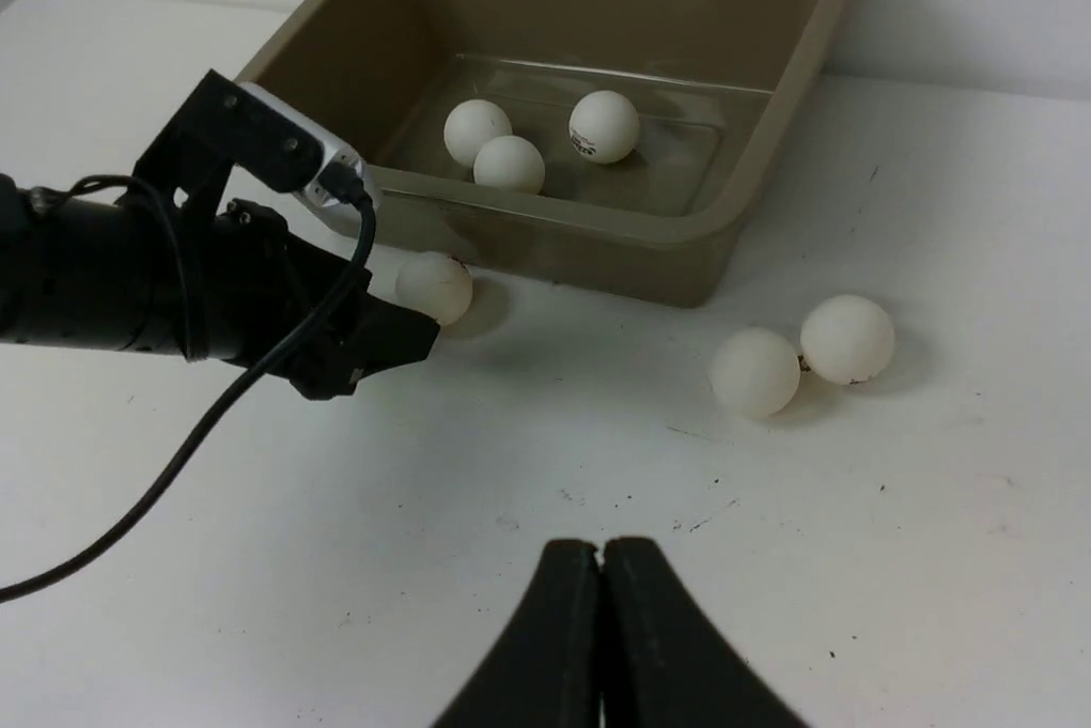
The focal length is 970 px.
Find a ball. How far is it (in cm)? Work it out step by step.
Position in the image: (847, 328)
Edge pixels: (802, 351), (893, 328)
Apparent size = √((893 - 802)² + (351 - 328)²) = 94 px
True size ≈ 4.0 cm
Depth = focal length · true size / apparent size = 970 · 4.0 / 94 = 41.3 cm
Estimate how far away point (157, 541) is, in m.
0.483
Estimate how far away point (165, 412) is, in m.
0.533
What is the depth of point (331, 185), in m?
0.380
